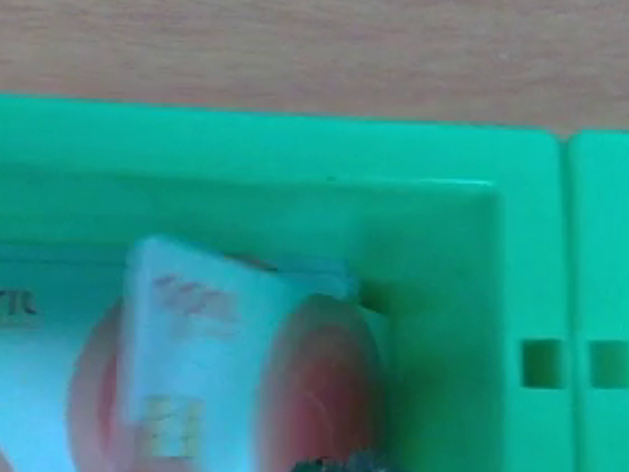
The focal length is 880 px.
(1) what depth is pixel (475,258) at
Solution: 14 cm
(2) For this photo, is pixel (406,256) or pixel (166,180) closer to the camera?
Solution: pixel (166,180)
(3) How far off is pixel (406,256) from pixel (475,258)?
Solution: 3 cm
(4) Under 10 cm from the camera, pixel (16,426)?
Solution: no
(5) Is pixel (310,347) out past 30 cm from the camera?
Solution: no
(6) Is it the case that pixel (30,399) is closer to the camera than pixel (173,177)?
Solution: no
